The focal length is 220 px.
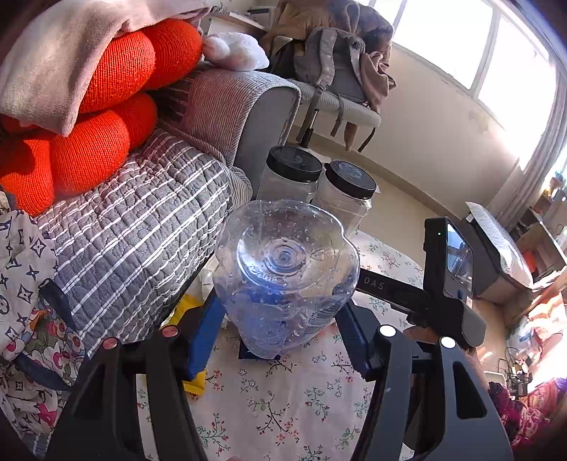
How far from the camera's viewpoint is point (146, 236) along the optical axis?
0.20 m

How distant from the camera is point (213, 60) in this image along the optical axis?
0.797 feet

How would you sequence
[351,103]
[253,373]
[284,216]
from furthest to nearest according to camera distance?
[351,103]
[253,373]
[284,216]

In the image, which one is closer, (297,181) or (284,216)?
(284,216)

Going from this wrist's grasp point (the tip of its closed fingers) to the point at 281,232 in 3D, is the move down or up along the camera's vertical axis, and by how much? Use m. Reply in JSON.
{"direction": "up", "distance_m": 0.036}

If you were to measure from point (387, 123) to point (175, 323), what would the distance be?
1.75 meters

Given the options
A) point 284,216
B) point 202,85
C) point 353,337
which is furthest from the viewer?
point 202,85

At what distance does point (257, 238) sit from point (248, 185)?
283 millimetres

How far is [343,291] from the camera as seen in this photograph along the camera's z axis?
0.277 feet

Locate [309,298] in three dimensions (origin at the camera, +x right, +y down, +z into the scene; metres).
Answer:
(0.012, 0.025, 0.084)

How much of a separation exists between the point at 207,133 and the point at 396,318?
1.511ft

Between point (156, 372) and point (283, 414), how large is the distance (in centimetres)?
24.0

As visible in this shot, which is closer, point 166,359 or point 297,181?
point 166,359

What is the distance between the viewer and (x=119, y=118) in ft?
0.65

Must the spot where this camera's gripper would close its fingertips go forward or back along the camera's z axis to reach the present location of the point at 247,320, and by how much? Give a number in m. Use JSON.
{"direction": "back", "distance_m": 0.035}

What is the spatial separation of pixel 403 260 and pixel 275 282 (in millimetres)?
506

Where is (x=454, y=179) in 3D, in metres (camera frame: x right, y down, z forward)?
(1.455, -0.459, 1.337)

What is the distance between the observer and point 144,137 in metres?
0.27

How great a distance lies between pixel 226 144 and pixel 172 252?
174mm

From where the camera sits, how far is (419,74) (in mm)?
1003

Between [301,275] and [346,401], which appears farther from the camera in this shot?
[346,401]

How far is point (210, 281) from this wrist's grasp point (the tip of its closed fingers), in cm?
17.8

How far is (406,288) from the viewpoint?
6.29 inches

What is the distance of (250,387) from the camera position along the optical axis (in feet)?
0.72

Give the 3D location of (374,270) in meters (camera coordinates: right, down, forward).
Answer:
(0.202, 0.075, 0.430)

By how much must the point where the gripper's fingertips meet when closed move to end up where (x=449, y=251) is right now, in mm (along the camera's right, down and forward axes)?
(149, -20, 18)

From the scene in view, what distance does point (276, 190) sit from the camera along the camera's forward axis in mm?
342
